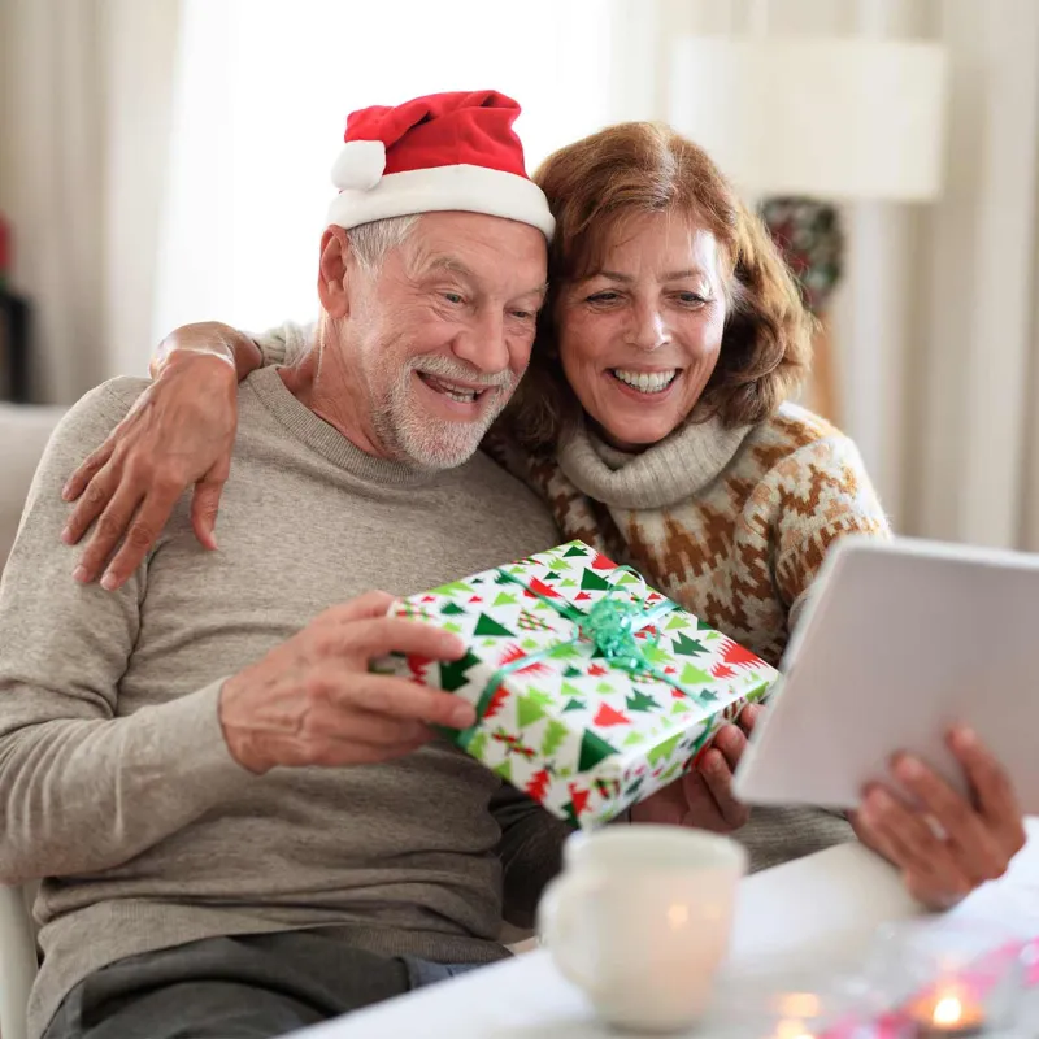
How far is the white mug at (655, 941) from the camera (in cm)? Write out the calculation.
Edges: (538, 925), (733, 925)
Real span: about 10.5 cm
Apparent span = 733 - 538 = 195 px
Focal length: about 1370 px
Distance from the camera = focal length * real span / apparent span = 1370 * 10.5 / 195 = 73.8 cm
